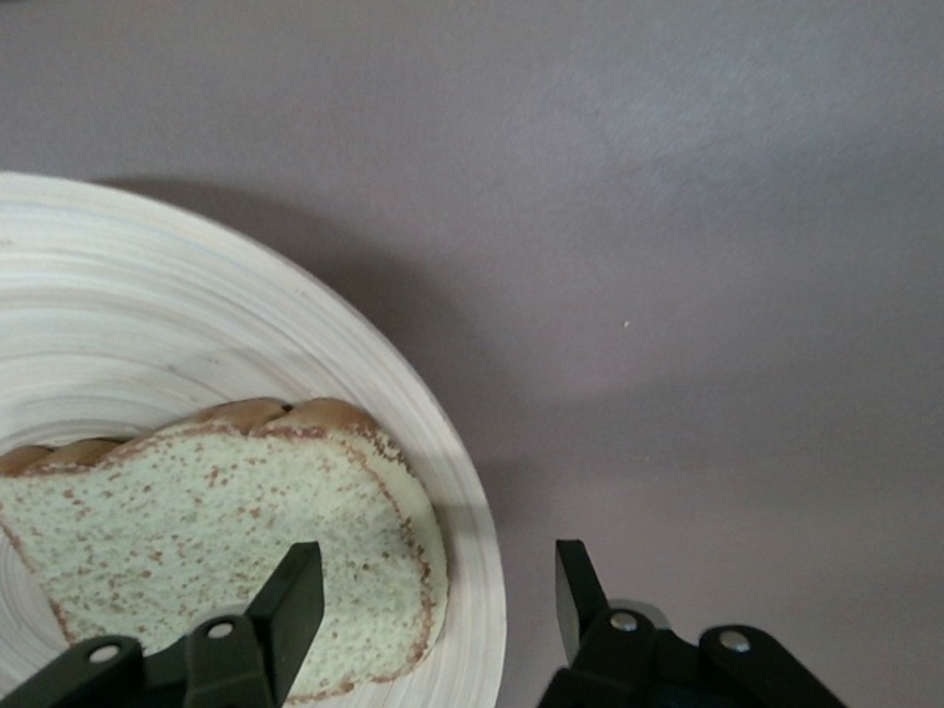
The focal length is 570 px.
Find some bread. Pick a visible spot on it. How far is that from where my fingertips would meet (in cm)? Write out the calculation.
Where the fingertips would meet: at (438, 564), depth ≈ 16.4 cm
Bread: at (208, 516), depth ≈ 18.3 cm
Forward = object depth - fingertip depth = 18.3 - 16.4 = 1.9 cm
Right of the fingertips ≈ -7.5 cm
Down from the fingertips ≈ -0.8 cm
Distance = sqrt(forward^2 + right^2 + down^2) = sqrt(1.9^2 + (-7.5)^2 + (-0.8)^2) = 7.8 cm
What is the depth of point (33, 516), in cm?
18.2
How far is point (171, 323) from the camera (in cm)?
17.4
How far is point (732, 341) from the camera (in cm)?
22.1
